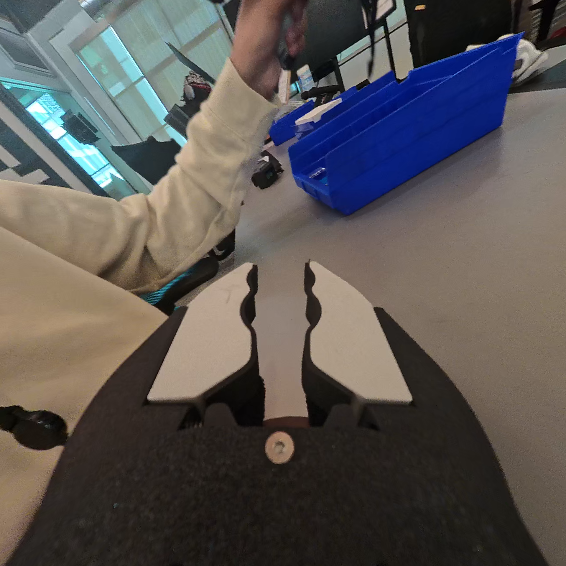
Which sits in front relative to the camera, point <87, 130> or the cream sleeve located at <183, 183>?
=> cream sleeve located at <183, 183>
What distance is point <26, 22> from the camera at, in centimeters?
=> 314.7
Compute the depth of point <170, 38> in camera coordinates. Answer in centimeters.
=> 379.7
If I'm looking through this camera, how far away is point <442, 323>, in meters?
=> 0.188
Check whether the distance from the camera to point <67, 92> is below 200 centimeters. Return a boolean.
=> false
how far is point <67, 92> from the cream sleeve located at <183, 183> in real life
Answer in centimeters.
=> 523.6
